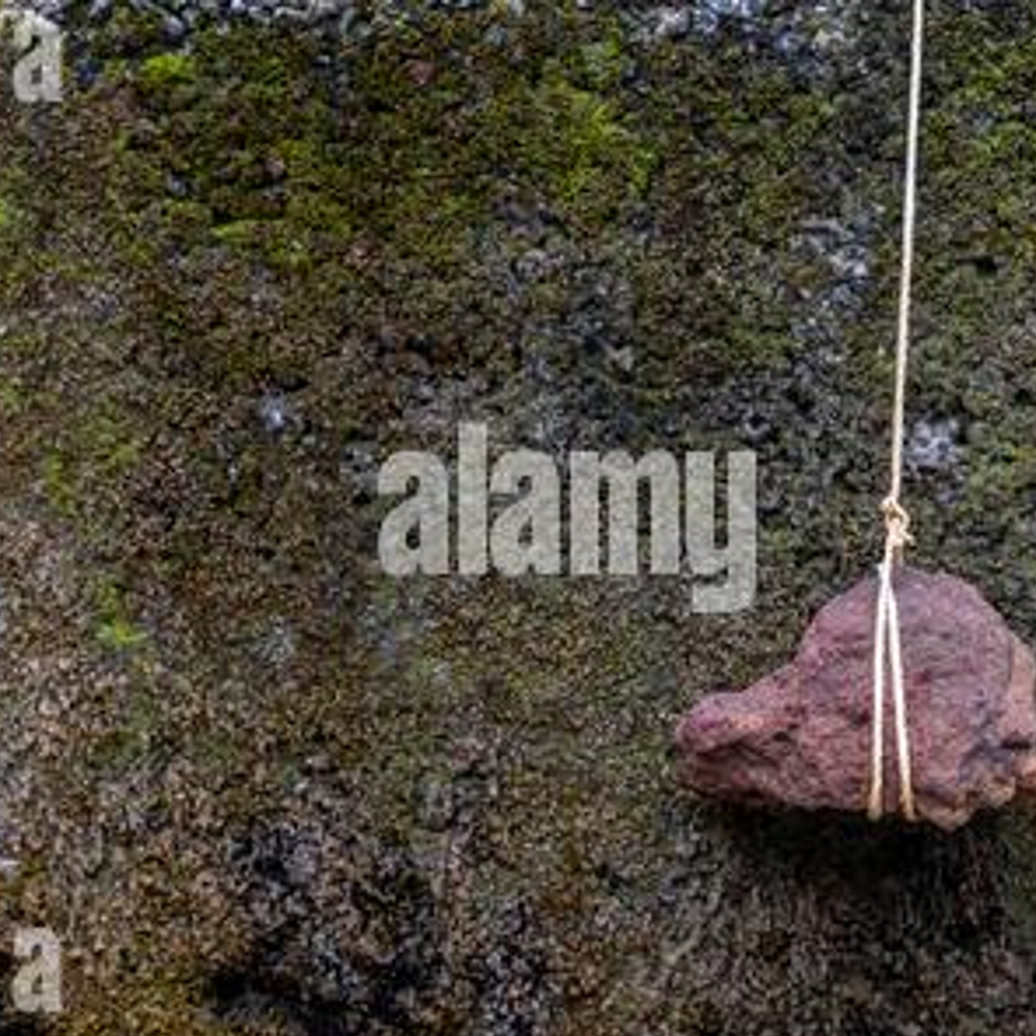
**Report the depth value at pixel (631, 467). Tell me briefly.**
That's 114.3 centimeters.

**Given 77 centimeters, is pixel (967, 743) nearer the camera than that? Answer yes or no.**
no

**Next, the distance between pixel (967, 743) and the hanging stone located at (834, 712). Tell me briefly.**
Approximately 5.3 centimeters.

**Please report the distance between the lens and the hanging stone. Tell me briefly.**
Its depth is about 106.0 centimeters.

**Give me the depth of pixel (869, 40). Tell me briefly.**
That's 115.8 centimeters.

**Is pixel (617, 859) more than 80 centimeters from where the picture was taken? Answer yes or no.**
yes

